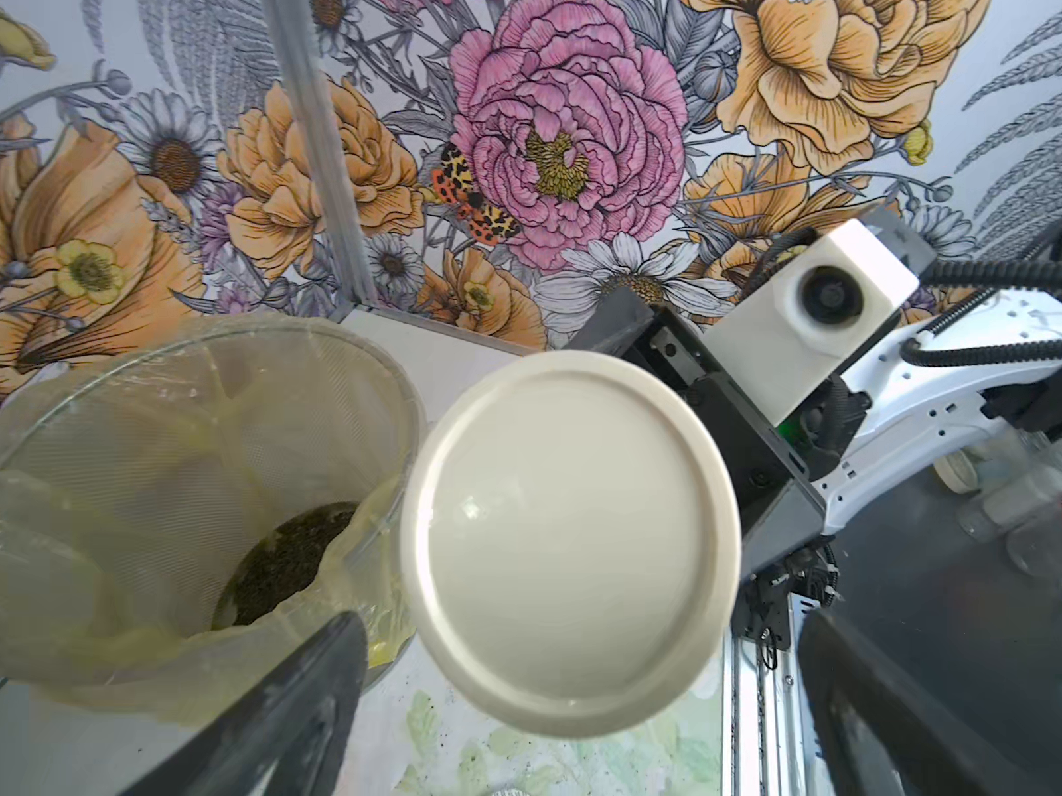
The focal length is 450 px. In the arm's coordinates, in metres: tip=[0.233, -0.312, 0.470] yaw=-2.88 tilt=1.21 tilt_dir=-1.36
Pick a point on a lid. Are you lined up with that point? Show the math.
Lid: at (569, 523)
Spot straight below the gripper: (589, 638)
Gap right in the image ≈ -0.006 m
Gap up in the image ≈ 0.020 m
Image right, in the arm's axes = (cos(yaw), sin(yaw)) = (cos(-2.88), sin(-2.88)) = (-0.966, -0.259)
Image up, in the arm's axes = (-sin(yaw), cos(yaw)) = (0.259, -0.966)
Move = gap right × image right + gap up × image up = -0.006 × (-0.966, -0.259) + 0.020 × (0.259, -0.966) = (0.011, -0.018) m
Target = tip + move = (0.233, -0.312) + (0.011, -0.018) = (0.244, -0.330) m
Length of the move = √(0.011² + (-0.018)²) = 0.021 m
Lined up (within 0.02 m)? 0.021 ≥ 0.02, so no
